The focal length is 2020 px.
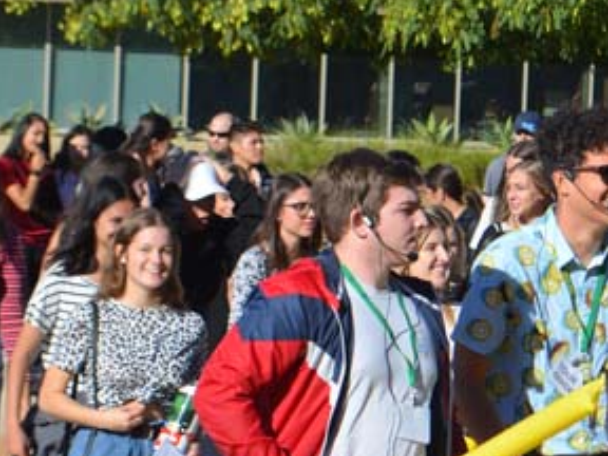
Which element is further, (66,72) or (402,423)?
(66,72)

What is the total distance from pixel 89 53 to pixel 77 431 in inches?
1130

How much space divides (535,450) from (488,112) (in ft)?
97.9

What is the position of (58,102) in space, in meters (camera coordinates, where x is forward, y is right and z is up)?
(35.24, -4.25, 2.18)

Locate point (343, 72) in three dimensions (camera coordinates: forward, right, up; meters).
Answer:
(34.83, 0.67, 2.68)

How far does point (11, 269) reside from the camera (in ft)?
27.4

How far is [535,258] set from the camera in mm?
5438

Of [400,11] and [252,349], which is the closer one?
[252,349]

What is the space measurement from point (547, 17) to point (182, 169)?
466cm

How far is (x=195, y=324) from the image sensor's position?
6.88 metres

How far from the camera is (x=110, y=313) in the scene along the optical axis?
6.80 meters

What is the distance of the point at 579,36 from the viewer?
17.3 m

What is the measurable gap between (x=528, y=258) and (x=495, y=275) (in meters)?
0.11

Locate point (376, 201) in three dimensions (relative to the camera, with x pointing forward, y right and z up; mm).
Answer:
(5029, 182, 66)

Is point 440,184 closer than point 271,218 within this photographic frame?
No

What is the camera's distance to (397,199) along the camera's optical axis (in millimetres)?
5046

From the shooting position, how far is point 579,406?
192 inches

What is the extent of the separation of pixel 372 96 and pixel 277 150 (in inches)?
137

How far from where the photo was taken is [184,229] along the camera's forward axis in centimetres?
1007

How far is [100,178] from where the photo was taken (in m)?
7.39

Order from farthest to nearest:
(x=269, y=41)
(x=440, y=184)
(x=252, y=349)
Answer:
(x=269, y=41)
(x=440, y=184)
(x=252, y=349)

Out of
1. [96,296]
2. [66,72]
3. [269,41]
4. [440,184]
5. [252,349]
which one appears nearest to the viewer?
[252,349]

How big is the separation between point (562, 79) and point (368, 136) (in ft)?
11.6
